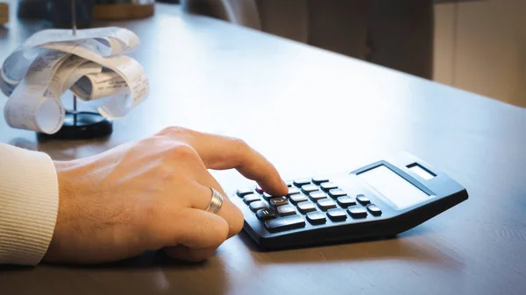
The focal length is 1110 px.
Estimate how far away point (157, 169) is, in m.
0.765
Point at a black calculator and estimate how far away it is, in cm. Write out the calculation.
Position in the image: (350, 205)
Opposite edges: (245, 222), (464, 187)
Size in pixels = √((464 − 245)² + (222 − 187)²) = 222 px
Physical size ≈ 16.1 cm
Depth = focal length × physical size ÷ size in pixels = 1110 × 16.1 ÷ 222 = 80.5 cm
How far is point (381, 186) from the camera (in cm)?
83.8
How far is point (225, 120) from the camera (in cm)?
111.8
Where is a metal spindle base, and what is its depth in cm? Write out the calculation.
Position in the image: (81, 127)
Opposite edges: (37, 134), (112, 122)
Size in pixels = √((112 − 37)² + (134 − 122)²) = 76 px
Physical size ≈ 7.2 cm
Depth = focal length × physical size ÷ size in pixels = 1110 × 7.2 ÷ 76 = 105.2 cm
